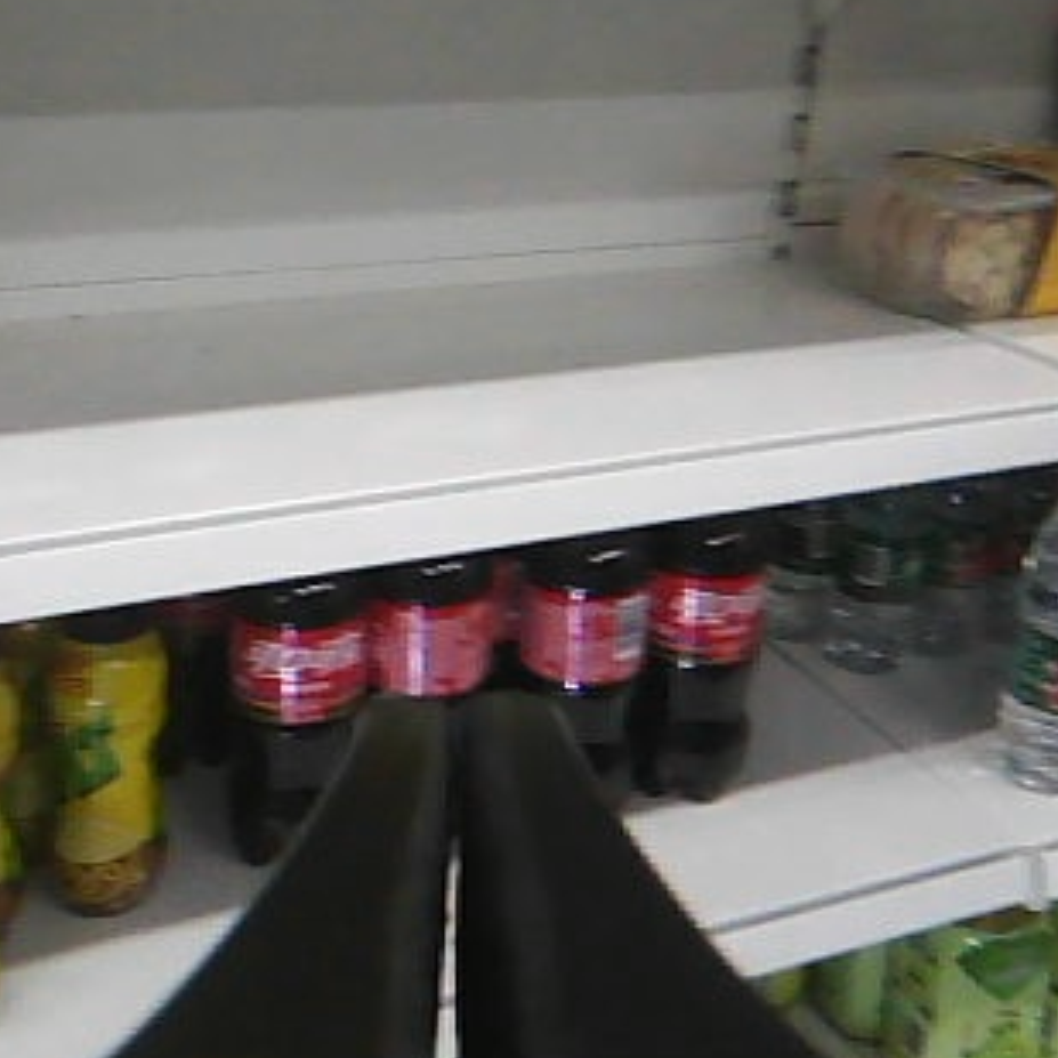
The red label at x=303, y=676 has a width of 7.3 cm.
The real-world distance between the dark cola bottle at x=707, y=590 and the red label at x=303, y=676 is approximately 25.4 cm.
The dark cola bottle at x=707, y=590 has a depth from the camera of 103.5 cm.
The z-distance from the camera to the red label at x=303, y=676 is 95.5 cm.
